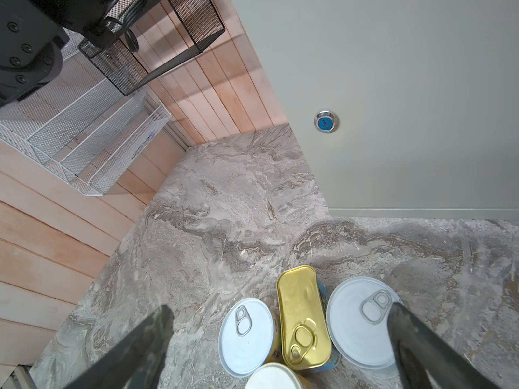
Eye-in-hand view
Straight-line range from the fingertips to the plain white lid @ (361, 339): 154 mm.
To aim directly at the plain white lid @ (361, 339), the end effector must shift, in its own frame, down.
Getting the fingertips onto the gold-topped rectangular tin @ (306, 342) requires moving 33 mm right, 151 mm down and 77 mm forward.
